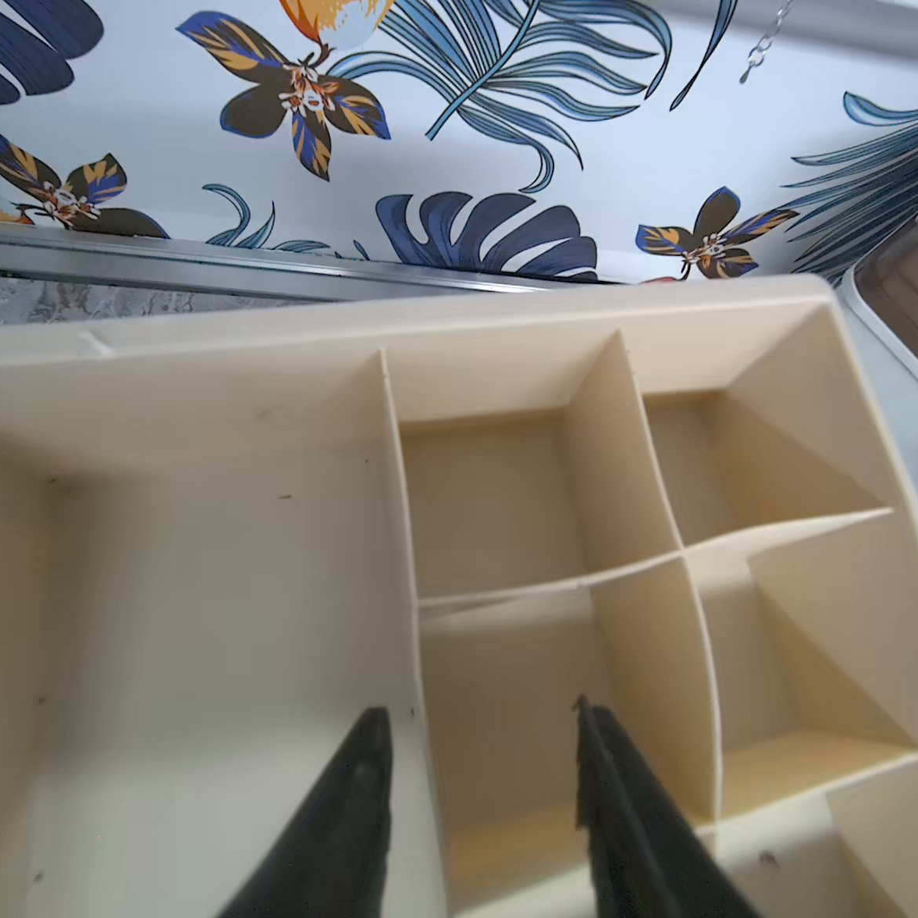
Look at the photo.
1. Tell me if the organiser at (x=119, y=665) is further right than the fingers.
no
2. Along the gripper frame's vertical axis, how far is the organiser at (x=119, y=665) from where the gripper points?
You'd move 2.2 centimetres down.
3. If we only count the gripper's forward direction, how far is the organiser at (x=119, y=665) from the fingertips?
3.5 centimetres or so.
